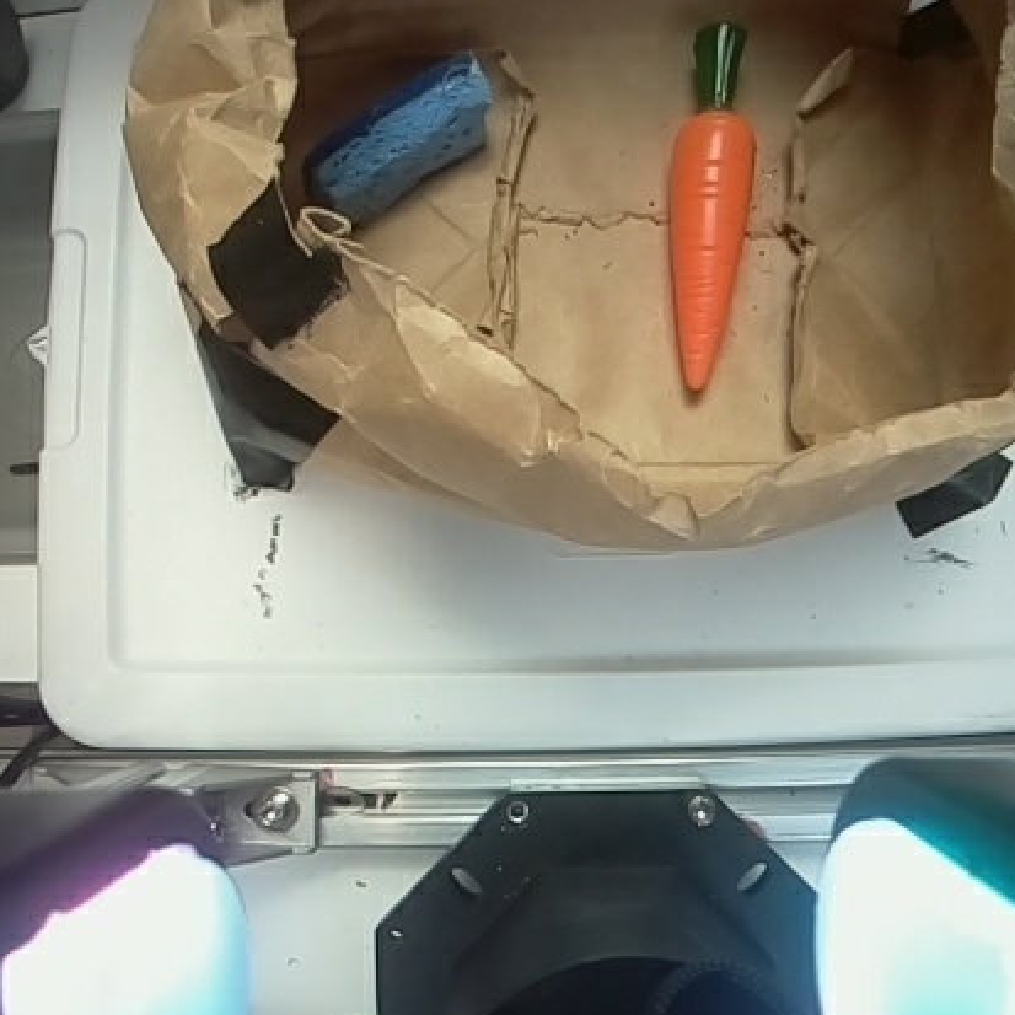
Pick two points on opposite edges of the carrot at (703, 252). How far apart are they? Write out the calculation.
Actual span ≈ 12.9 cm
Opposite edges: (688, 391), (729, 22)
Apparent span = √((729 - 688)² + (391 - 22)²) = 371 px
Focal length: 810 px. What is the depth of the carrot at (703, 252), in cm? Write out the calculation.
Depth = focal length · actual span / apparent span = 810 · 12.9 / 371 = 28.2 cm
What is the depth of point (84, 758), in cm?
28.6
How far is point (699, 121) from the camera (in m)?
0.27
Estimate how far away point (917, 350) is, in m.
0.28
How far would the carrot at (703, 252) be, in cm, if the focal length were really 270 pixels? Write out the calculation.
Depth = focal length · actual span / apparent span = 270 · 12.9 / 371 = 9.4 cm
